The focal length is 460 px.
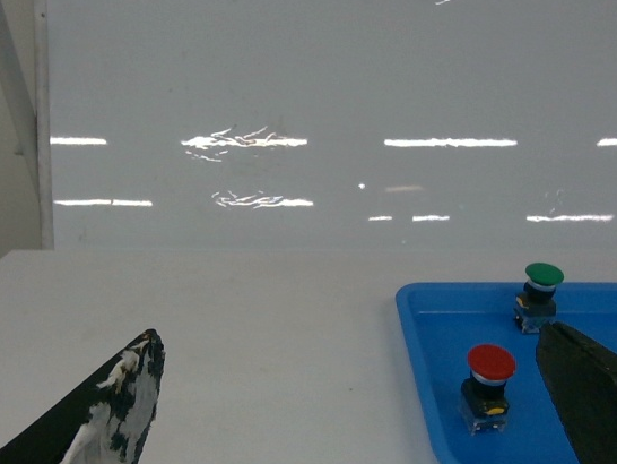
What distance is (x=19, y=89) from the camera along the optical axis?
2.255 ft

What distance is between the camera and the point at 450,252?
683mm

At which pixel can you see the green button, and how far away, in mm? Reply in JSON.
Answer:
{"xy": [542, 276], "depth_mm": 476}

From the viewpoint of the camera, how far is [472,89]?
673mm

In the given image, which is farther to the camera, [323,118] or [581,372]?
[323,118]

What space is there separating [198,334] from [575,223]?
579 millimetres

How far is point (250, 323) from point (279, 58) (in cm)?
39.0

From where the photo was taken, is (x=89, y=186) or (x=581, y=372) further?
(x=89, y=186)

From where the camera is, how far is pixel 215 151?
699mm

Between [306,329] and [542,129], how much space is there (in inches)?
18.44

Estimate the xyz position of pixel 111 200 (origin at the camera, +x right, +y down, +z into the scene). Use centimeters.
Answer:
(-30.6, -4.8, 71.0)

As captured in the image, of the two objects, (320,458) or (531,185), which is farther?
(531,185)

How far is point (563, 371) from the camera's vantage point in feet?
0.30

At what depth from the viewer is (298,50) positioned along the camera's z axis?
674 millimetres

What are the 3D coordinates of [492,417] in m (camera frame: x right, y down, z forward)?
(0.155, 0.156, 0.376)

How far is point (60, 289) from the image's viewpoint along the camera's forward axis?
616 mm

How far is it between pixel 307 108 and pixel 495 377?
1.544ft

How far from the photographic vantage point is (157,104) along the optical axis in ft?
2.27
